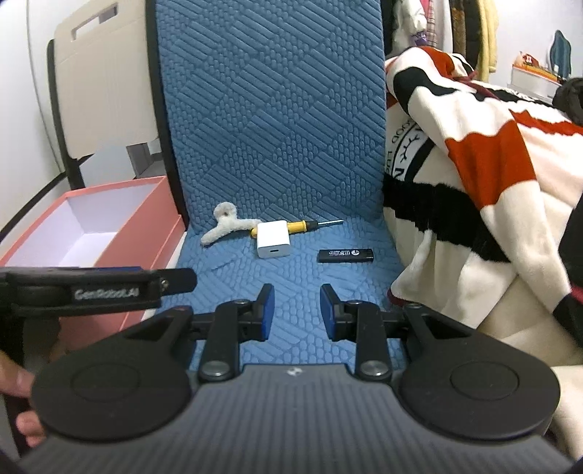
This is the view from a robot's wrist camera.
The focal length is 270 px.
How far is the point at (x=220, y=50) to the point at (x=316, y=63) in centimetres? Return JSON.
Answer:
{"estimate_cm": 15.0}
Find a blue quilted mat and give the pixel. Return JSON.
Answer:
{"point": [270, 120]}
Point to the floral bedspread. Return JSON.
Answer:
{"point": null}
